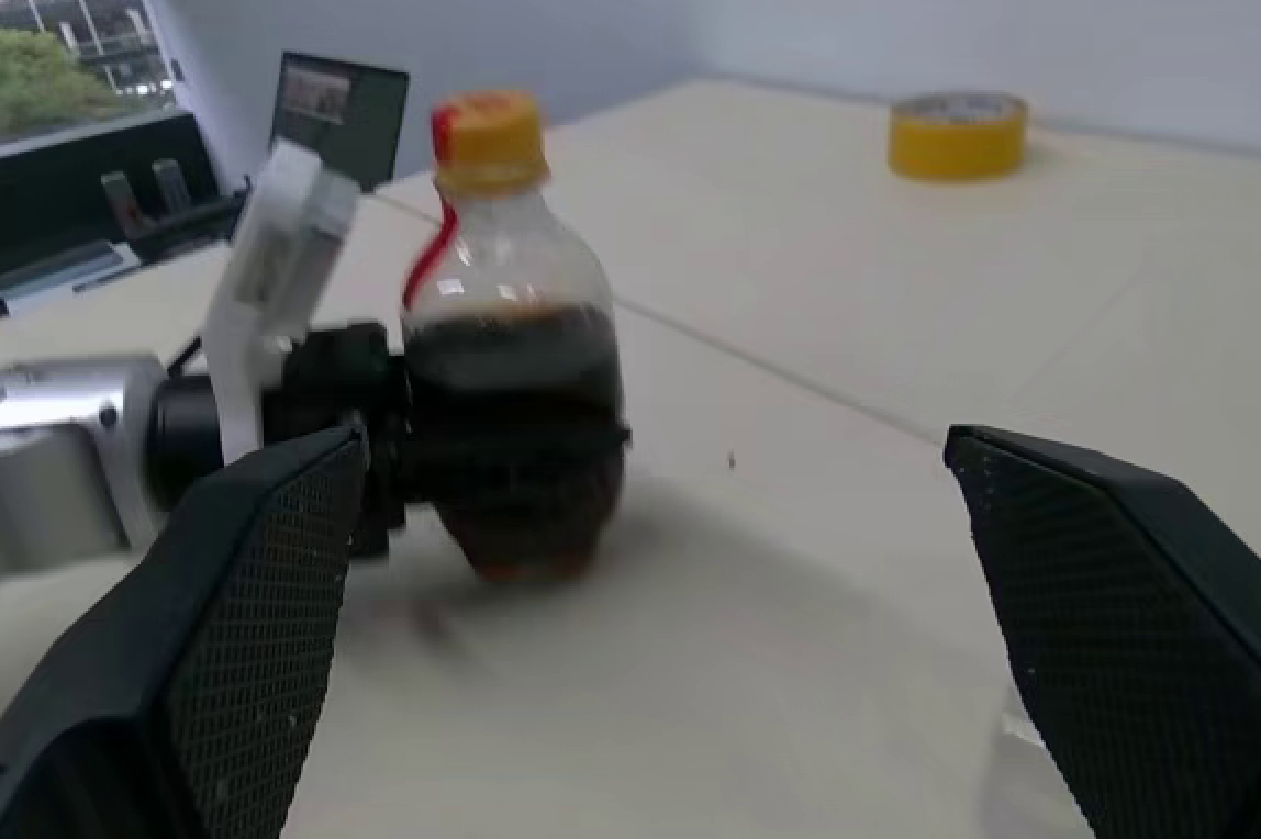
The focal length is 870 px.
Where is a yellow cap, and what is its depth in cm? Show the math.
Location: (488, 146)
Edge pixels: (436, 149), (541, 136)
Apparent size = √((541 − 436)² + (149 − 136)²) = 106 px
True size ≈ 2.9 cm
Depth = focal length × true size / apparent size = 870 × 2.9 / 106 = 23.8 cm
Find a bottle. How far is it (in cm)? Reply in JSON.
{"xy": [508, 306], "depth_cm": 24.5}
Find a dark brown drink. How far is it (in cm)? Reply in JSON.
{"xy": [508, 365], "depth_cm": 24.8}
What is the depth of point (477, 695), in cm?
25.4
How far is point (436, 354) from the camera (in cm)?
24.9
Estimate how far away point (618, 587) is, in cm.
28.2
